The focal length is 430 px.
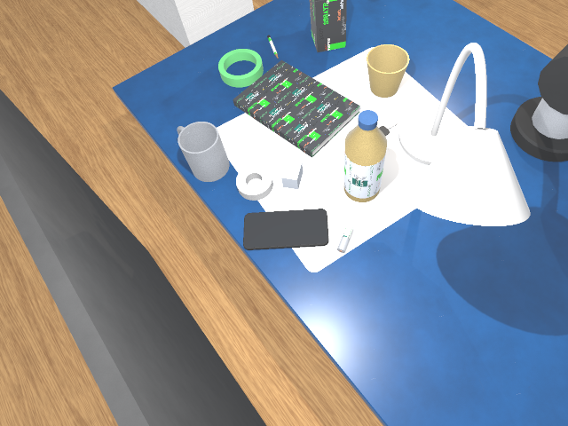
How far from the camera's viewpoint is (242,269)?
4.875 ft

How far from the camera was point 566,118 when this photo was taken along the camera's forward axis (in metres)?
0.739

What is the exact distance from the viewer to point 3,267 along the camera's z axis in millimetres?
1591

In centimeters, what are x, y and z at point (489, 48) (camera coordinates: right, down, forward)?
(47.3, -37.9, 96.7)

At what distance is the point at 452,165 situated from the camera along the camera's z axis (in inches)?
19.01

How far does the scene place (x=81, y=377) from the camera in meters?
1.366

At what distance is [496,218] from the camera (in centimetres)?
45.9

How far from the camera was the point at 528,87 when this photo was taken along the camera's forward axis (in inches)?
35.35

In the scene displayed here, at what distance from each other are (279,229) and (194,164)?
0.201 m

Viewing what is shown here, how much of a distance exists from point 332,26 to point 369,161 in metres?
0.430

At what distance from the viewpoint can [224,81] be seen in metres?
0.992

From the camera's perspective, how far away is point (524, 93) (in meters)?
0.891

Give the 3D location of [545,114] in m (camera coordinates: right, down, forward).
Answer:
(0.480, -0.182, 0.765)

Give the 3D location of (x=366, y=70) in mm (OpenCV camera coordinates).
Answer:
(187, -324, 970)

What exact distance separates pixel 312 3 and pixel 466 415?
839mm

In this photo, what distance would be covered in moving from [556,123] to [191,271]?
1163mm

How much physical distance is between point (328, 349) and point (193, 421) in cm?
24.7
